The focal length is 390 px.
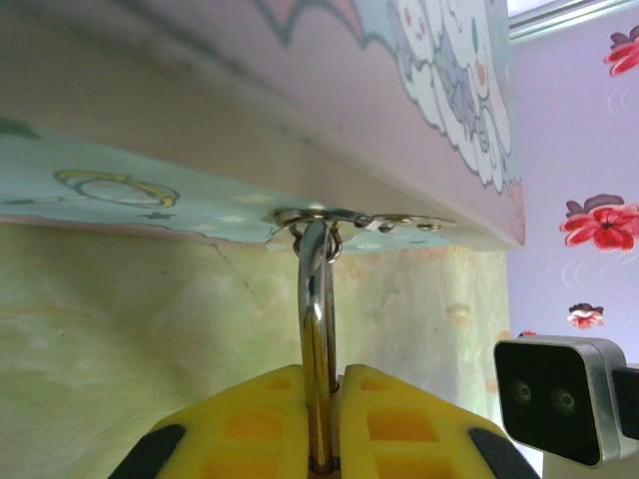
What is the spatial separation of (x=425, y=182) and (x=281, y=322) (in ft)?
0.280

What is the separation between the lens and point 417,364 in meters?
0.245

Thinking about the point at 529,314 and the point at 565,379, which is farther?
the point at 529,314

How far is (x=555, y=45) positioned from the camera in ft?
2.176

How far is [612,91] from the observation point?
0.606m

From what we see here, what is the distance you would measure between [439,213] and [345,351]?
0.106 metres

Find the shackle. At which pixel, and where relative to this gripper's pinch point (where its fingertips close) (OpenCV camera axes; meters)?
(317,329), offset (-0.002, -0.012, -0.019)

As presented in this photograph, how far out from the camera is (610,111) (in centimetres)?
60.4

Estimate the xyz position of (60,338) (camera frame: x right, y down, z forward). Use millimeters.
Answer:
(-53, 20, 79)

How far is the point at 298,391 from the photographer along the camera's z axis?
0.252 feet

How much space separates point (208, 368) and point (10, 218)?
0.061 meters

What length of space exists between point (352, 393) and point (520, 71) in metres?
0.777

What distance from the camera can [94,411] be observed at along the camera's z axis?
0.083 metres

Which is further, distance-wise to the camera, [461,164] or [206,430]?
[461,164]

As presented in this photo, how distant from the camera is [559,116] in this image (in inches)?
25.25

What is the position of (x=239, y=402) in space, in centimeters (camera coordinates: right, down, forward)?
(-1.5, 3.0, 7.2)

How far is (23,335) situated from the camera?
0.243ft

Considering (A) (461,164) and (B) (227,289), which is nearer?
(A) (461,164)
